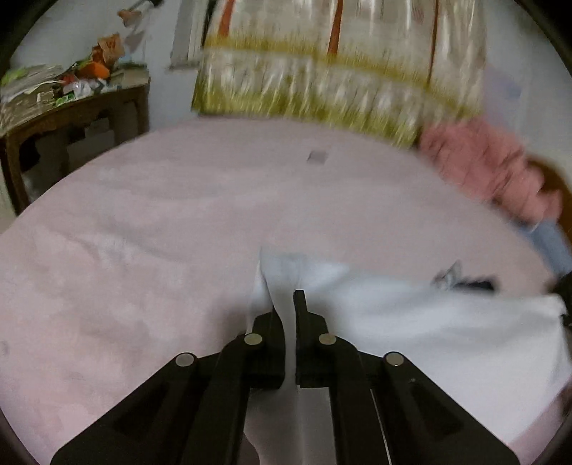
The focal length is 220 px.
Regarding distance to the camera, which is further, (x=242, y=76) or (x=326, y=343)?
(x=242, y=76)

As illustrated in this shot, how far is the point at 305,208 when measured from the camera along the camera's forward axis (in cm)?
32.6

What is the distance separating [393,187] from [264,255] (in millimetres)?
386

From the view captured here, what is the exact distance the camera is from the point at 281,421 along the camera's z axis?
0.11 metres

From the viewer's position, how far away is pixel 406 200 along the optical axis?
42.2 cm

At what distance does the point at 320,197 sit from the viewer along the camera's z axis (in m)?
0.36

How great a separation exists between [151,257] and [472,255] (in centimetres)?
50.5

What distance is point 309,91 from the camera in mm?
859

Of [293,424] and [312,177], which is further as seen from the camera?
[312,177]

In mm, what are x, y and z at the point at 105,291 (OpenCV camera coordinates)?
(-176, 52, 158)

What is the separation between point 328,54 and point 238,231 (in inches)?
40.13

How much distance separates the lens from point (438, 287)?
22.3cm

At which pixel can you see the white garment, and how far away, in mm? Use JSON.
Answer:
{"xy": [411, 322], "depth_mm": 182}

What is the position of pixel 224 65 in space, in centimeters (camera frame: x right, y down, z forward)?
(-27.1, -77.6, 73.4)

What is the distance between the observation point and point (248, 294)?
0.19 meters

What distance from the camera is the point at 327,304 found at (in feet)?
0.62

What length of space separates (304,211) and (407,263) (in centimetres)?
16.2

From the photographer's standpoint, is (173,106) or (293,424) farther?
(173,106)
